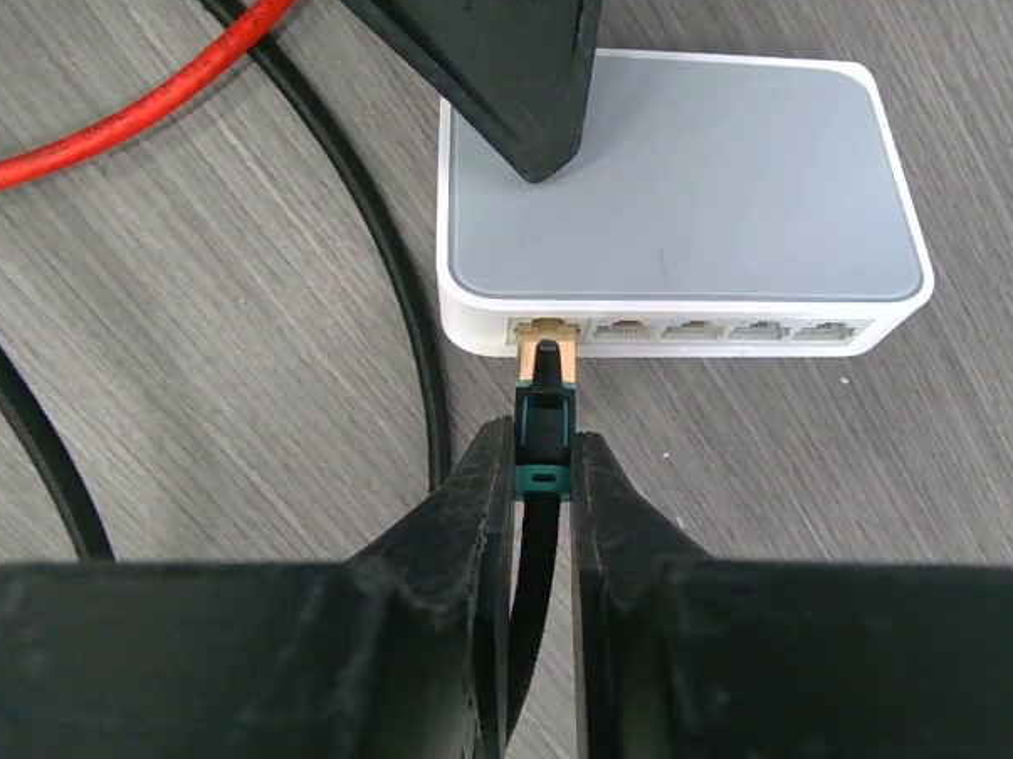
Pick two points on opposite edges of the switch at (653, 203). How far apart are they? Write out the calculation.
Actual size ≈ 10.0 cm
Edge pixels: (437, 203), (911, 203)
Apparent size = 911 - 437 = 474 px
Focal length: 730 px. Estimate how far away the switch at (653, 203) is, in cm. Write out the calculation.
Depth = focal length · actual size / apparent size = 730 · 10.0 / 474 = 15.4 cm
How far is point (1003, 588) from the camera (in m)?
0.034
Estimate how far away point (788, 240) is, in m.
0.148
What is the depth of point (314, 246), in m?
0.186
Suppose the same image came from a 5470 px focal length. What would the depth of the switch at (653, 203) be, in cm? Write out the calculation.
Depth = focal length · actual size / apparent size = 5470 · 10.0 / 474 = 115.4 cm
